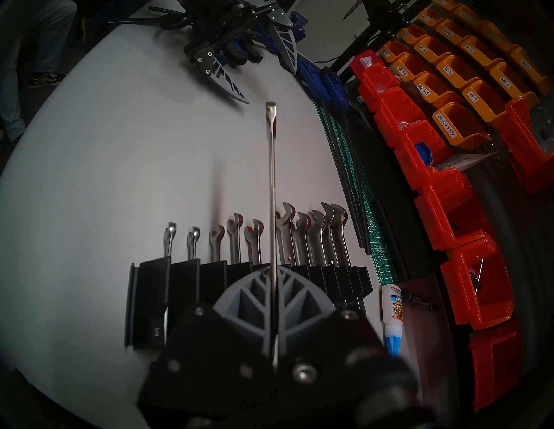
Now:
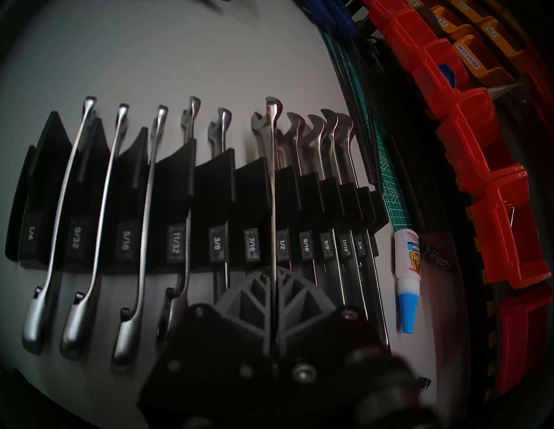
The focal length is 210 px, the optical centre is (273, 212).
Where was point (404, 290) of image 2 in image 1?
[390, 334]
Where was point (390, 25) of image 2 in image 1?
[377, 105]
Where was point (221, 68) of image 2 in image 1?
[250, 173]
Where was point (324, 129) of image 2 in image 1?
[324, 223]
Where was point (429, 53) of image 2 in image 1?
[409, 136]
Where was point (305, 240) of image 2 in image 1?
hidden
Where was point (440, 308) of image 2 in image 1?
[424, 343]
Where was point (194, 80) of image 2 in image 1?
[234, 189]
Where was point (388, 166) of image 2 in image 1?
[375, 228]
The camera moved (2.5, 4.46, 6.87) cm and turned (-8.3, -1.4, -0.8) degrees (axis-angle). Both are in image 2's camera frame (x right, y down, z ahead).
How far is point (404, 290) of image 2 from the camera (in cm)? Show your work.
In image 1: (390, 334)
Lens distortion: too large to triangulate
Estimated depth: about 19.5 cm
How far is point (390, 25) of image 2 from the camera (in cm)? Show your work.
In image 1: (377, 105)
Lens distortion: too large to triangulate
Estimated depth: about 27.4 cm
